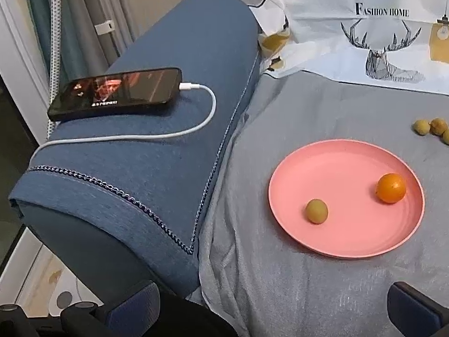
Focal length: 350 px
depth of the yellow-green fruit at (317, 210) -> approximately 42.4cm
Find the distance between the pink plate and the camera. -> approximately 48.3cm
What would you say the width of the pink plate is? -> approximately 20.0cm
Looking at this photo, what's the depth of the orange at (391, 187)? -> approximately 42.8cm
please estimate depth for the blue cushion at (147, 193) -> approximately 31.8cm
